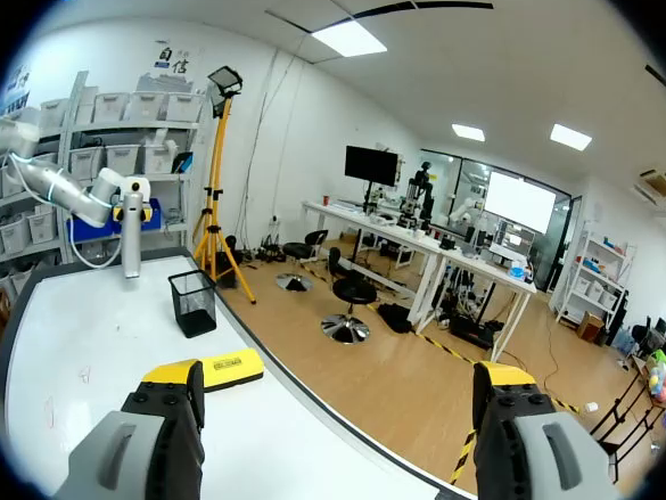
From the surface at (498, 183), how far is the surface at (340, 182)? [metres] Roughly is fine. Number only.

2.5

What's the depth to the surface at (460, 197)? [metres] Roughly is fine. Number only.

5.0

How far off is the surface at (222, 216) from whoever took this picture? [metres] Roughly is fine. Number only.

2.5

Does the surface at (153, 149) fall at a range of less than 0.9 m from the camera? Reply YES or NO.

NO.

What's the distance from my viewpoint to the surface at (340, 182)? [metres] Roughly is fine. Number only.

3.7

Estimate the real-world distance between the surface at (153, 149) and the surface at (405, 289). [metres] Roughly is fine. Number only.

2.7

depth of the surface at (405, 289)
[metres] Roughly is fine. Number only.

2.5

